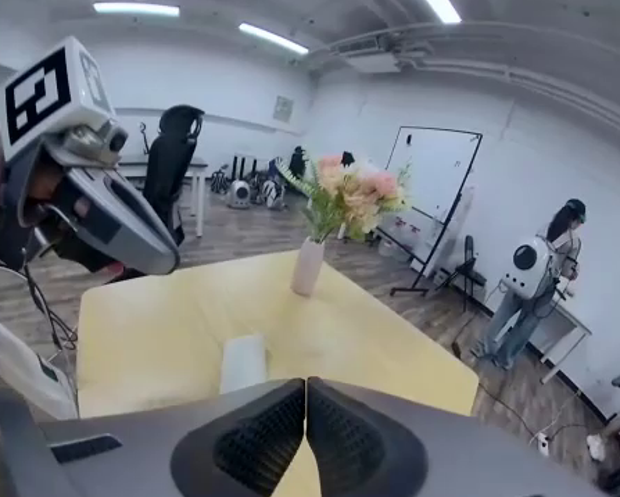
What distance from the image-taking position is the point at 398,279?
8.369 ft

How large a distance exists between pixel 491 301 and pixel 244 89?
6.049 m

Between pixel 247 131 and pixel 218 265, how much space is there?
16.591 ft

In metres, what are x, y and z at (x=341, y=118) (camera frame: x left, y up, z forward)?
(-0.714, 2.951, 4.450)

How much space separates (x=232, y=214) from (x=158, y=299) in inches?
117.72

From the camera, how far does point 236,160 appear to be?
4293mm

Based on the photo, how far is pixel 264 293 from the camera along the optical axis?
0.455 meters

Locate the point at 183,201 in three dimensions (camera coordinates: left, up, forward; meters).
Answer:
(2.049, 0.802, 3.145)

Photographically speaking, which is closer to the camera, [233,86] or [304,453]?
[304,453]

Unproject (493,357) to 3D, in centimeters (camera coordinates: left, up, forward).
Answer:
(-187.8, -104.3, 155.7)

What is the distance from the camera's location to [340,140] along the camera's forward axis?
4.502 metres

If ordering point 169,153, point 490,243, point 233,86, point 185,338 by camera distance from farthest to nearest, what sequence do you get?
point 233,86
point 490,243
point 169,153
point 185,338

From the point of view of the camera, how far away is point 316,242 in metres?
0.446

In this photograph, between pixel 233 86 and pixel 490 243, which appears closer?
pixel 490 243

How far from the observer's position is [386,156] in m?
3.651

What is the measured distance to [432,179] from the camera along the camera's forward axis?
6.905 feet

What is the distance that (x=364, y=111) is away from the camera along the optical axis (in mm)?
3984

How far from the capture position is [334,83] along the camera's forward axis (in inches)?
179.88

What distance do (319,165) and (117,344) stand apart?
44.4 cm

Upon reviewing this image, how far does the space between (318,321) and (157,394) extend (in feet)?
1.012

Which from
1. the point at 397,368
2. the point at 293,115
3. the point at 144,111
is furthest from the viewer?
the point at 293,115

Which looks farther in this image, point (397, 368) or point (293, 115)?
point (293, 115)

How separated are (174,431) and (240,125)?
17.869 ft
